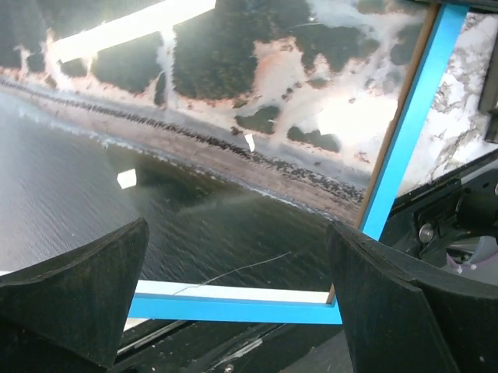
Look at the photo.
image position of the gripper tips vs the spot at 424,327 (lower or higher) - higher
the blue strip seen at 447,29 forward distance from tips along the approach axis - 16.4 cm
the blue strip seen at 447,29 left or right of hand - right
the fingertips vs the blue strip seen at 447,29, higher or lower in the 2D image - lower
